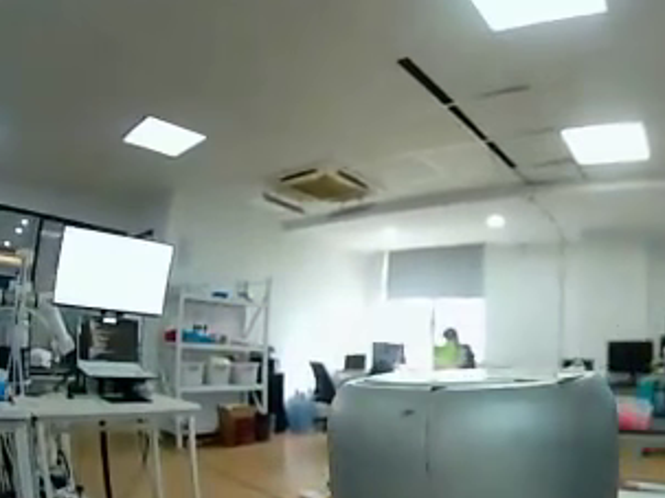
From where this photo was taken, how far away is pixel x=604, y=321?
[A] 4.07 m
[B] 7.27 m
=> [A] 4.07 m
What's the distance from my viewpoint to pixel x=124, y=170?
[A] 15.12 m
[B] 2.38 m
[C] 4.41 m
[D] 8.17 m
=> [C] 4.41 m
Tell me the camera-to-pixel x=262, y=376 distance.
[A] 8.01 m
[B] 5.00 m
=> [B] 5.00 m
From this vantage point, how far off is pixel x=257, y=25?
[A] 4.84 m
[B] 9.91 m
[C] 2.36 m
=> [C] 2.36 m
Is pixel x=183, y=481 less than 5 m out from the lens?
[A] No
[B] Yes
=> [B] Yes
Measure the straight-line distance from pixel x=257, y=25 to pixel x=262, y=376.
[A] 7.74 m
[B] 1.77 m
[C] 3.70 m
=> [C] 3.70 m
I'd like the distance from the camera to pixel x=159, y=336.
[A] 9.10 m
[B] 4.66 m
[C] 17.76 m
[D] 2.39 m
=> [B] 4.66 m
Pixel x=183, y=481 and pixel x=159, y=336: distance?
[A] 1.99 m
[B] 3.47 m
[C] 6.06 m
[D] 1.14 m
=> [A] 1.99 m
